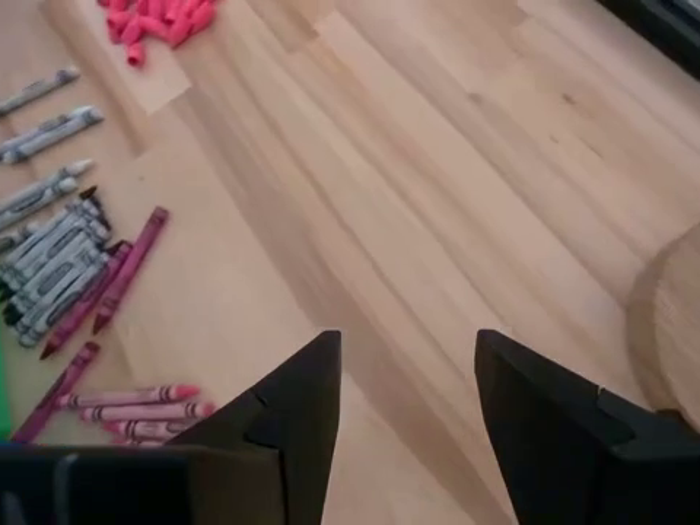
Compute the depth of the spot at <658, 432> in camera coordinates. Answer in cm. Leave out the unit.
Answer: 6.0
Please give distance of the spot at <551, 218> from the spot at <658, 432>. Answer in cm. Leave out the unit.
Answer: 23.2
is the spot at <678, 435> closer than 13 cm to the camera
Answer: Yes
